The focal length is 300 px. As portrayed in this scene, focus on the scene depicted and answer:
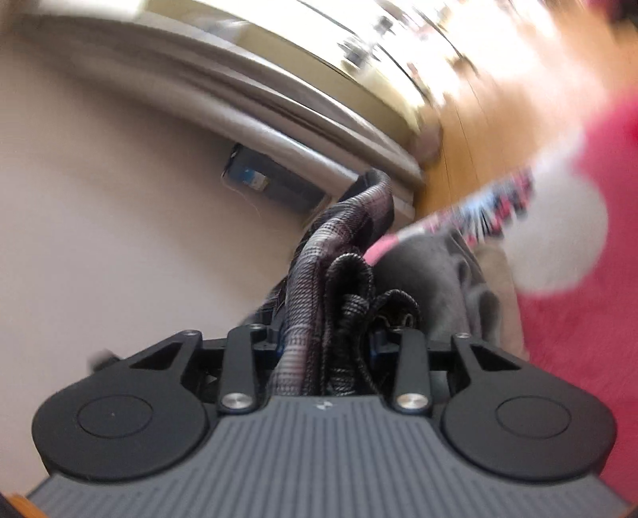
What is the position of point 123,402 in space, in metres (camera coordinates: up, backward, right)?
(-0.031, -0.049, -0.045)

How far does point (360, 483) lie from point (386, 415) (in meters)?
0.018

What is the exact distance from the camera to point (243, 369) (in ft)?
0.238

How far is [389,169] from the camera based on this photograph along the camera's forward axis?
1103 mm

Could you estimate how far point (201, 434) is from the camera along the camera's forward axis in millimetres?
45

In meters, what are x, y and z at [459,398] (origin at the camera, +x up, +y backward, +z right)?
(-0.030, -0.056, 0.030)

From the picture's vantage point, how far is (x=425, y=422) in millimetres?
50

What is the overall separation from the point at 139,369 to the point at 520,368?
0.101 metres

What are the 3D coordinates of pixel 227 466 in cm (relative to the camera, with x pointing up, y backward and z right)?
(-3.5, -4.0, -1.6)

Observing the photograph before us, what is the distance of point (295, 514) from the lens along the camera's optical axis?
3.2cm

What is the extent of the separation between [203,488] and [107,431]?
0.98 inches

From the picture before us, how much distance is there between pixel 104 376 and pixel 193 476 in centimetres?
4.1

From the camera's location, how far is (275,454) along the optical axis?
43 mm

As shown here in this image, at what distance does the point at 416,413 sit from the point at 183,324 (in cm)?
103.8

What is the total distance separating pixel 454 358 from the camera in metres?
0.082

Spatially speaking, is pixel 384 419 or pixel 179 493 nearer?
pixel 179 493

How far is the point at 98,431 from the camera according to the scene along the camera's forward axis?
39 mm

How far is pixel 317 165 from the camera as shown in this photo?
1.021 meters

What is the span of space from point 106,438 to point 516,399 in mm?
87
